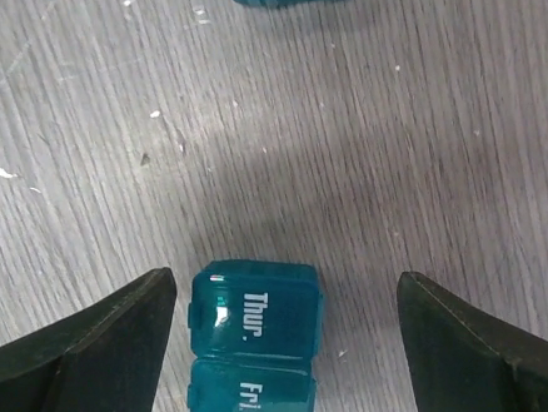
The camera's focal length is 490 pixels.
> How far across, left or right, is the teal two-cell container at (254, 317) from the jaws (cm)? No need to be exact. Reply in plain English.
My estimate is 1 cm to the left.
> What's the camera depth reading for the teal two-cell container at (254, 317) (cm)? No need to be exact. Reply in plain English.
15 cm.
